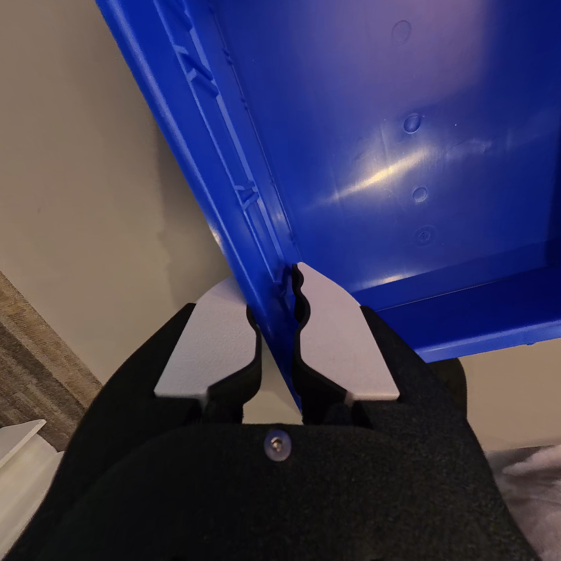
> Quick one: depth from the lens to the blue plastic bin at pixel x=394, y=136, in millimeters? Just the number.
149
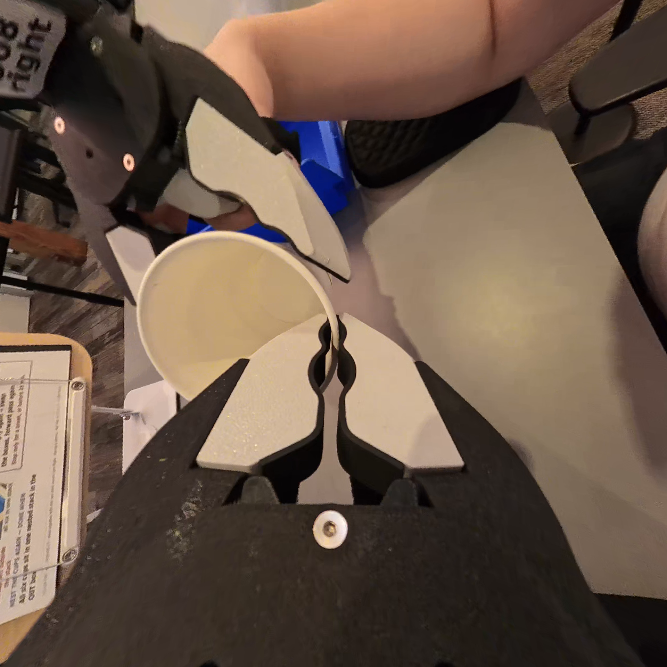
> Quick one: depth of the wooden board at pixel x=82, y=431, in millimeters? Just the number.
352
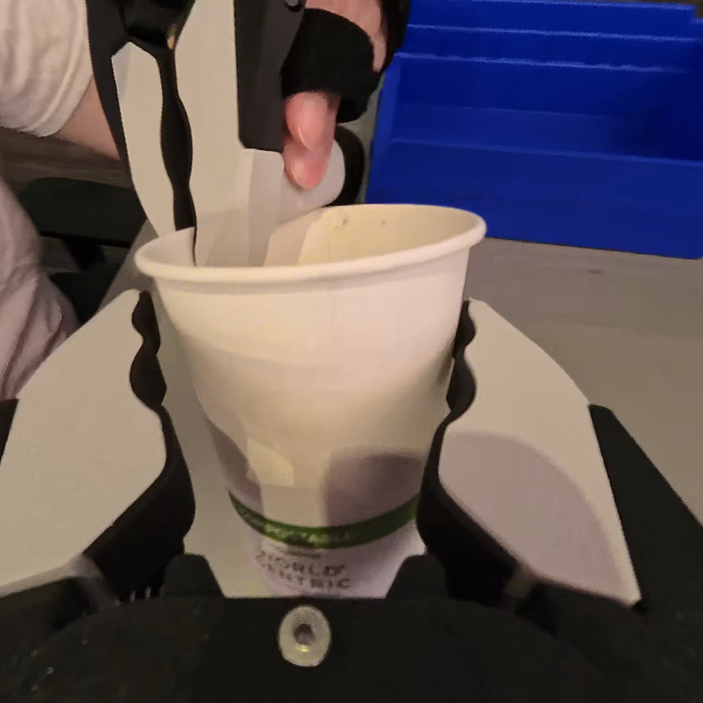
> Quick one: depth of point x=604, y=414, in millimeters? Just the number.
90
